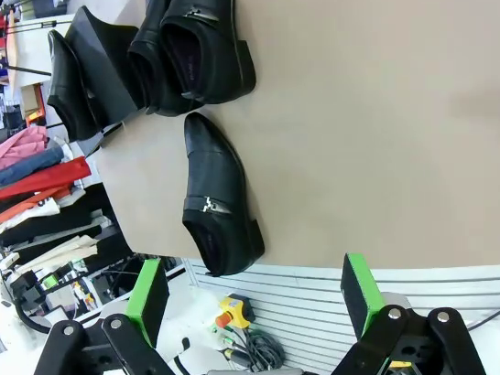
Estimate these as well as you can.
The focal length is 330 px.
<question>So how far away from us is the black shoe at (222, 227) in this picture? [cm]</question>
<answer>50 centimetres or so.</answer>
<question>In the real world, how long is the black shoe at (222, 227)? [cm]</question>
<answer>It measures roughly 27 centimetres.</answer>
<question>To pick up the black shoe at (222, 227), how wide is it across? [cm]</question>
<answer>Approximately 10 centimetres.</answer>
